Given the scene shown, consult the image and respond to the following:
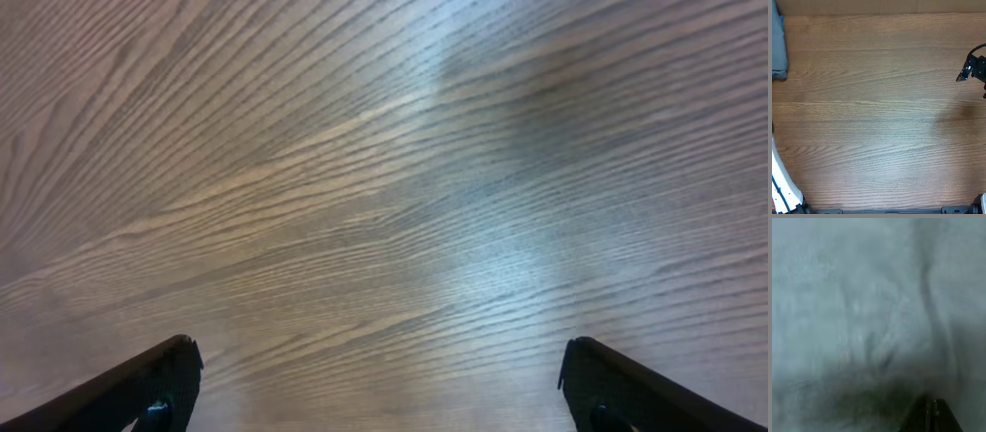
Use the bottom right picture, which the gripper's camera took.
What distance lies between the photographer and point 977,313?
0.094 m

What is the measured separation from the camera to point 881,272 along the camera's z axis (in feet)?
0.337

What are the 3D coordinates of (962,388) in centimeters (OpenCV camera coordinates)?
(3.3, 2.5, 9.3)

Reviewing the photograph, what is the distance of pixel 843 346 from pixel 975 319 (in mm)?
54

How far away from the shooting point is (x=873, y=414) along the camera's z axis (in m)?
0.099

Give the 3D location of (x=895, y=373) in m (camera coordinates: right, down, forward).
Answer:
(0.007, 0.019, 0.099)

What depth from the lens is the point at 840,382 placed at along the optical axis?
103mm

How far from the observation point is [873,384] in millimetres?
100

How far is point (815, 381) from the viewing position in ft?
0.343

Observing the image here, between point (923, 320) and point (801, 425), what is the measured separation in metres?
0.063

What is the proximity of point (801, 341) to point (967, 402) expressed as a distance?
0.233 feet

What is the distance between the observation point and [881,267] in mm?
103

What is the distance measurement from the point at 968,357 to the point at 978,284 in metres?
0.030

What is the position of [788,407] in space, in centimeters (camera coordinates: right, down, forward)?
(-3.5, 3.2, 10.6)

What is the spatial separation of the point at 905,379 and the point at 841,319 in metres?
0.035

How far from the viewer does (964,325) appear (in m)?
0.095

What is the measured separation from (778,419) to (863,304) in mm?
56

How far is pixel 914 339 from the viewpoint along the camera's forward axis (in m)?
0.098
